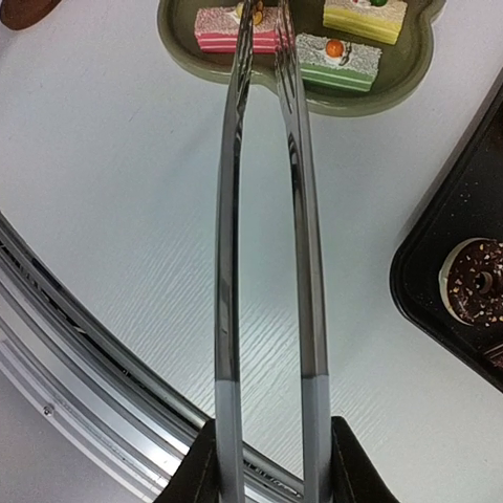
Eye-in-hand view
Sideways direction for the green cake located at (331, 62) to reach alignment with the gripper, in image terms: left.
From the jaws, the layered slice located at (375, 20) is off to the right as seen in the photo.
